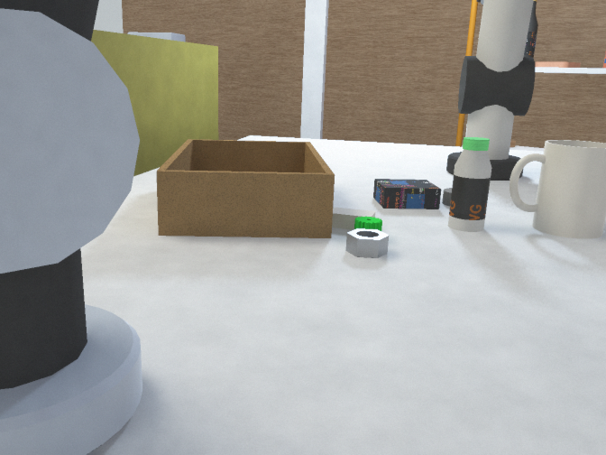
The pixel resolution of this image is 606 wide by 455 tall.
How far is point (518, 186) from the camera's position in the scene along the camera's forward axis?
1.01 metres

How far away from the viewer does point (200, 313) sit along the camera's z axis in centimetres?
43.8

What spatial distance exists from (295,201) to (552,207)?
0.32m

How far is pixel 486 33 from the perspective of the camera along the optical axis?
1014mm

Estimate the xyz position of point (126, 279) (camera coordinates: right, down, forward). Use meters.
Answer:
(-0.161, 0.047, 0.501)

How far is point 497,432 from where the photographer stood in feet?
1.02

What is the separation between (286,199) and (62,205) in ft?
1.32

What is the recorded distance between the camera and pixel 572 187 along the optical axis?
68.2 centimetres

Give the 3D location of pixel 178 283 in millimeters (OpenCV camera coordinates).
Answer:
(-113, 50, 498)

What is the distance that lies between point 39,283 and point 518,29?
0.96 meters

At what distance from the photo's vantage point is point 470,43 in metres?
1.99

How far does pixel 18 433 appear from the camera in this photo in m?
0.24

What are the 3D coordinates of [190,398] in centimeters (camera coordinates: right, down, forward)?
(-6.6, 10.0, 32.5)

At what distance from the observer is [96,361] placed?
0.29m

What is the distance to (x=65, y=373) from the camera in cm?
27.9
